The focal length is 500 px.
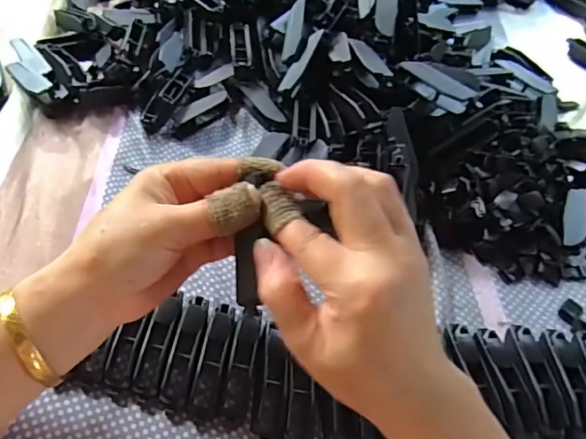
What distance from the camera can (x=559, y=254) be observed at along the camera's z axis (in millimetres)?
421

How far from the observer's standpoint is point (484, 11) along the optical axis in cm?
67.1

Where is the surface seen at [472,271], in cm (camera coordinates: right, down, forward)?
(13.6, 4.0, 40.6)

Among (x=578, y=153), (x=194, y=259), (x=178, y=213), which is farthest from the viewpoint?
(x=578, y=153)

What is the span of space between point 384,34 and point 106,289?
346 millimetres

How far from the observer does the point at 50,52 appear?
1.404 feet

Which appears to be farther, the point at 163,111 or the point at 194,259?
the point at 163,111

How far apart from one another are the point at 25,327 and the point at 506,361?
0.293 metres

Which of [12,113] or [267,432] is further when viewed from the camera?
[12,113]

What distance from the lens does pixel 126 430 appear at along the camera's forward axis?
287mm

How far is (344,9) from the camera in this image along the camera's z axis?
503 millimetres

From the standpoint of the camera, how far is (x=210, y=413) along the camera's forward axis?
0.978 ft

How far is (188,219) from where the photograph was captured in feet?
0.793

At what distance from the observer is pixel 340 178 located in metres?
0.232

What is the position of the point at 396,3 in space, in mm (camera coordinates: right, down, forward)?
(93, -199, 475)

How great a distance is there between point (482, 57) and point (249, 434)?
0.472 meters

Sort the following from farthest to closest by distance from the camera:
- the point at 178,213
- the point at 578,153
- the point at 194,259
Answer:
the point at 578,153 > the point at 194,259 > the point at 178,213

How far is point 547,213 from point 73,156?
0.391m

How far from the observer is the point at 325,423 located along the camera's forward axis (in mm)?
311

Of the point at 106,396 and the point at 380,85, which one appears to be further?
the point at 380,85

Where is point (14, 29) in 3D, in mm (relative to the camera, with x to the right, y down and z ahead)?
(-287, -196, 483)

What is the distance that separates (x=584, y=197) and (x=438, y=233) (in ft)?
0.453

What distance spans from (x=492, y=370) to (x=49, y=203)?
332mm
